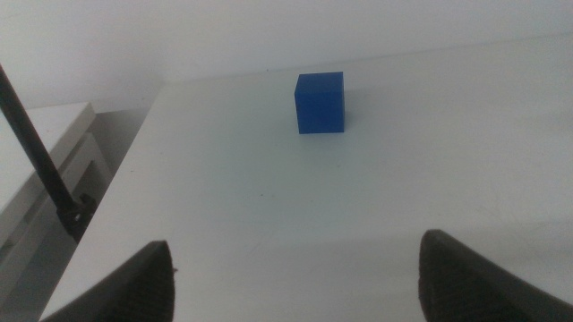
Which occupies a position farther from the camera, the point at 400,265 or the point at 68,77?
the point at 68,77

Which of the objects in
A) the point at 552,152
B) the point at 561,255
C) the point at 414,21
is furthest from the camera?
the point at 414,21

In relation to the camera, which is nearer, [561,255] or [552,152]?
[561,255]

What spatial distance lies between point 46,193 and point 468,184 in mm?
429

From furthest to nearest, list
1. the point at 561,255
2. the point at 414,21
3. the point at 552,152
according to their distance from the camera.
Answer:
1. the point at 414,21
2. the point at 552,152
3. the point at 561,255

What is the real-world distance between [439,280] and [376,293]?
0.169 m

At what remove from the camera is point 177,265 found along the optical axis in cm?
30.8

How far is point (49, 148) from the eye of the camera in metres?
0.478

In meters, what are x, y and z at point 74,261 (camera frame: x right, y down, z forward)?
(-0.167, 0.080, 0.323)

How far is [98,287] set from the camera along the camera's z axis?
0.091 m

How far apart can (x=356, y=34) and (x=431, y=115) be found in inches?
7.68

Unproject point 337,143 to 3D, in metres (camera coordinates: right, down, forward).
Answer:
(0.054, -0.018, 0.418)

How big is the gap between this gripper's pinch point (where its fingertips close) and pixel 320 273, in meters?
0.172

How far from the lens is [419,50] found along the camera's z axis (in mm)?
586

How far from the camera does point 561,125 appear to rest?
39.0cm

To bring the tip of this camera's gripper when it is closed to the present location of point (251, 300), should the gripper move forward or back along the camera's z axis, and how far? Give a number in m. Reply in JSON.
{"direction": "forward", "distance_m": 0.153}

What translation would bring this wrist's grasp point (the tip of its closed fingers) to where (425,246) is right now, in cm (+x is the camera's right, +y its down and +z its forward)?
(3.5, -0.8, -0.7)

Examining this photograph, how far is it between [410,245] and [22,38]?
592 millimetres

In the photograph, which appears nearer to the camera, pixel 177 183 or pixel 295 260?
pixel 295 260

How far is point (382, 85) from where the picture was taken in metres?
0.519

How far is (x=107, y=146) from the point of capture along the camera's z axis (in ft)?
2.215

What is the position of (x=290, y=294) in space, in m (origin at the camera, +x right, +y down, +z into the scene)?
(0.003, 0.089, 0.272)

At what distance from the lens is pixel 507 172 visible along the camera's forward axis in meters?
0.346

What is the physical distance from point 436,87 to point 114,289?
47.6 centimetres

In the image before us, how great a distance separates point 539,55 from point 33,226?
2.098 feet

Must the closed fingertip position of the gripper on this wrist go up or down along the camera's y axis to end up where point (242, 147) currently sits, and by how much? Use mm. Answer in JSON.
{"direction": "up", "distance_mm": 46}

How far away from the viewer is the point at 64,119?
54.1 centimetres
